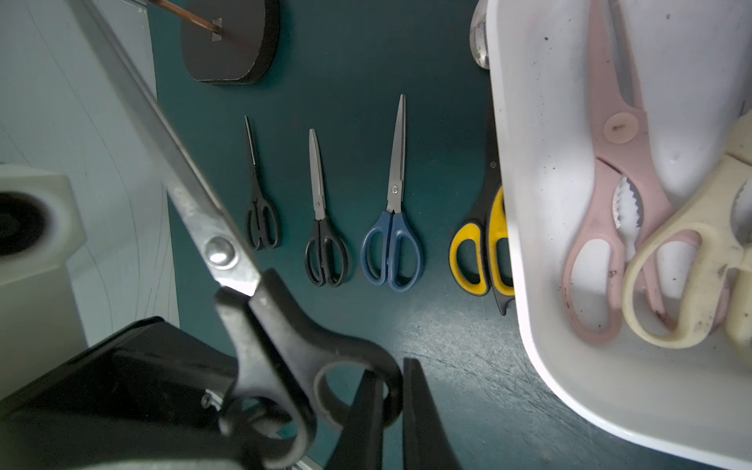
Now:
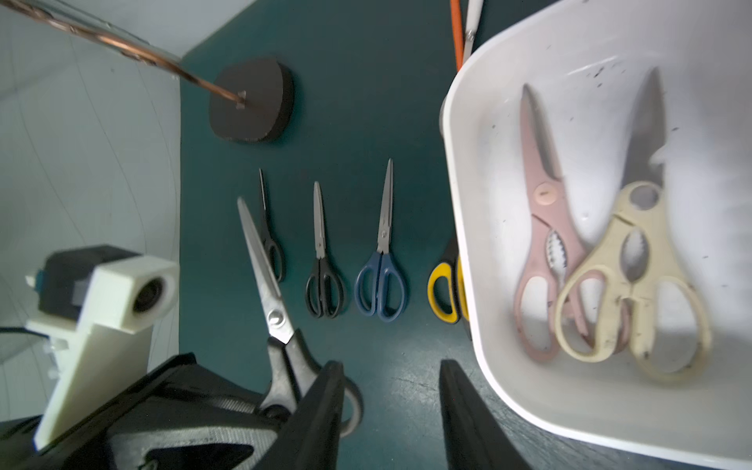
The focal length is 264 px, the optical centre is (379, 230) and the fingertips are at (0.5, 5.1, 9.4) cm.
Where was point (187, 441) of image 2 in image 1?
out of view
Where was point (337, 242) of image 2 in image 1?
[339, 201]
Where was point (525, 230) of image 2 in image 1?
[583, 180]
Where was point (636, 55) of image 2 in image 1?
out of view
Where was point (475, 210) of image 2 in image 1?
[522, 150]
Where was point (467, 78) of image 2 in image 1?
out of view
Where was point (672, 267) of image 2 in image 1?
out of view
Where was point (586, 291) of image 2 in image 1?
[664, 257]
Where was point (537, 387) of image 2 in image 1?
[589, 374]
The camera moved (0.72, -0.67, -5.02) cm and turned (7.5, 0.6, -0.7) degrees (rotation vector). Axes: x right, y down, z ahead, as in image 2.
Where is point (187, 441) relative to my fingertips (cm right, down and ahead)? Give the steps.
Same point in image 1: out of view, so can't triangulate
Estimated depth ≈ 11.8 cm
Right of the camera ≈ -8.6 cm
Down from the camera ≈ 8.8 cm
Offset = (right, down, depth) - fingertips = (-8.6, 8.8, 11.8) - (0.5, 5.1, 9.4) = (-9.1, 3.7, 2.4) cm
Between the fingers? no
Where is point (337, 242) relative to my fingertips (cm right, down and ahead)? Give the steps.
Same point in image 1: (339, 201)
Lens distortion: small
Corrected for the turn = (339, 201) rotated by (-7.5, -0.6, 0.7) degrees = (337, 235)
Shift in y = 235 - 242 = -7 px, too small to triangulate
Estimated depth ≈ 34.2 cm
Right of the camera ≈ -5.4 cm
Down from the camera ≈ 1.4 cm
Offset = (right, down, depth) - fingertips = (-5.4, 1.4, 34.2) - (0.5, 5.1, 9.4) = (-5.9, -3.7, 24.8) cm
Between the fingers? no
